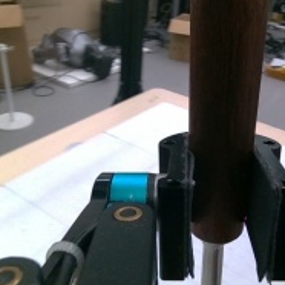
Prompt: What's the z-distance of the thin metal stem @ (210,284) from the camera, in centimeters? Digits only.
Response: 11.9

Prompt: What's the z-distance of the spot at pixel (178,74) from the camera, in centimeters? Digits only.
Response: 289.3

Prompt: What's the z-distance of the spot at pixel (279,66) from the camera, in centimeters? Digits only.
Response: 294.8

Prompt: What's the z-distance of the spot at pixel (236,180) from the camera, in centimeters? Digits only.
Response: 9.1

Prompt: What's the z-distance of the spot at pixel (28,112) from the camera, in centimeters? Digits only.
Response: 207.7

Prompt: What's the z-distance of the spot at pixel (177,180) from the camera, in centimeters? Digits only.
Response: 7.7

